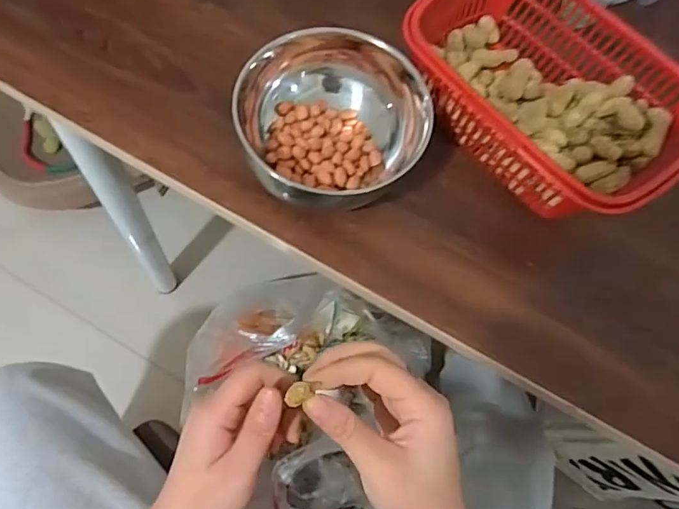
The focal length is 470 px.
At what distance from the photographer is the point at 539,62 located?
0.429m

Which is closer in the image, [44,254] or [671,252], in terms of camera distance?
[671,252]

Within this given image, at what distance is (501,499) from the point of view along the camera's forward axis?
55.5cm

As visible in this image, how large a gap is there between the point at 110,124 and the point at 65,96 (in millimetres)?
42

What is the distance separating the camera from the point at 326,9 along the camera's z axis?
0.440 metres

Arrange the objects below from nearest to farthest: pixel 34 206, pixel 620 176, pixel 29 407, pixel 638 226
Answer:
1. pixel 620 176
2. pixel 638 226
3. pixel 29 407
4. pixel 34 206

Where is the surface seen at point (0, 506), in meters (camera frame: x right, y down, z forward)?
(-0.323, 0.240, 0.392)

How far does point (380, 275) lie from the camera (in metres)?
0.351

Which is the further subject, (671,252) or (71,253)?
(71,253)

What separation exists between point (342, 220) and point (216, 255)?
0.714 m

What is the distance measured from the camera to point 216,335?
0.576 metres

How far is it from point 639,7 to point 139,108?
1.445 ft

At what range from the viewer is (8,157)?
35.92 inches

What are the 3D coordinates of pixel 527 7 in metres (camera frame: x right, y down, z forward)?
(0.140, -0.191, 0.412)

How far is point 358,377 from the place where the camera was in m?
0.275

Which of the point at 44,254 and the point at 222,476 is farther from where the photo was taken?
the point at 44,254

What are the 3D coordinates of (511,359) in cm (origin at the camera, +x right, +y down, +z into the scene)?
(11.2, 7.2, 34.3)

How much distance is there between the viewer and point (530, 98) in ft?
1.308

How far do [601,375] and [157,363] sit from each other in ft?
2.627

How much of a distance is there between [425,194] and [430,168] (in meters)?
0.022

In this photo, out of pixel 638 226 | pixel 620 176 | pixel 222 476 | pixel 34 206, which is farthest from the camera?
pixel 34 206

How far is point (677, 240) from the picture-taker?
406mm

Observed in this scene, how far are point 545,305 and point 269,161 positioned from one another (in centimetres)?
22.0
